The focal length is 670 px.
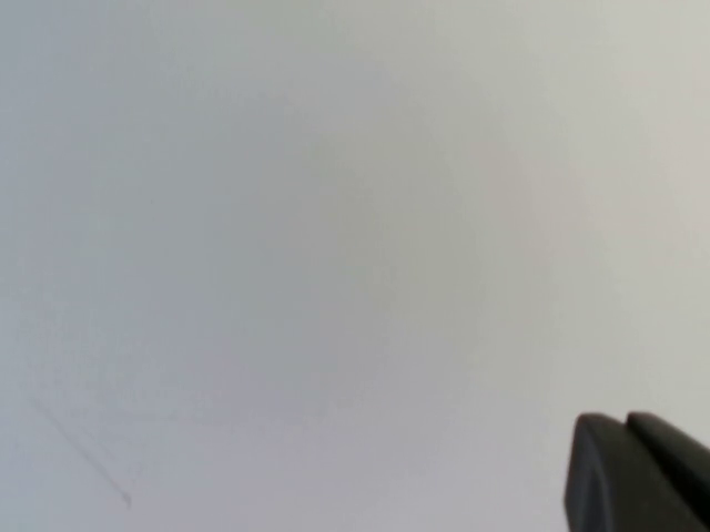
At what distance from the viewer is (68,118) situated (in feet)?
1.10

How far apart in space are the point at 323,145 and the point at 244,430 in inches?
5.98

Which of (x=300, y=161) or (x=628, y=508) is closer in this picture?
(x=628, y=508)

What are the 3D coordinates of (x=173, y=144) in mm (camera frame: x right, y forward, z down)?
(-90, 339, -68)

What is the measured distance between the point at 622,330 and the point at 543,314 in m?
0.04

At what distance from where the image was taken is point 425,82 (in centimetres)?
34.3

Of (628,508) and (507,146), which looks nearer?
(628,508)

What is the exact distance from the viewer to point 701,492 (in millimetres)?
89

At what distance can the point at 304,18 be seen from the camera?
13.42 inches

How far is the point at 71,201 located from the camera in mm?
339

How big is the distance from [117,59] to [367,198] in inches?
5.56

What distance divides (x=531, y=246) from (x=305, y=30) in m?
0.16

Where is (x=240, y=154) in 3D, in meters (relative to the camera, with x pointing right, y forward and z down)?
(-0.057, 0.341, -0.064)

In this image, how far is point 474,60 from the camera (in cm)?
34.3

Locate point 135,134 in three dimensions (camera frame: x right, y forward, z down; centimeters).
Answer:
(-10.8, 33.8, -7.3)

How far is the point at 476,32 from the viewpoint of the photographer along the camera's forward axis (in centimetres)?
34.3

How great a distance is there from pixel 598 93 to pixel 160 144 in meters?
0.22

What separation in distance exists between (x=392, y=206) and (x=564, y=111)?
10.0 centimetres

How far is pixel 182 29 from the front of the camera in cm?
33.7

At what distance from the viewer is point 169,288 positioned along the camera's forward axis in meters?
0.34

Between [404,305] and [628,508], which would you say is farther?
[404,305]
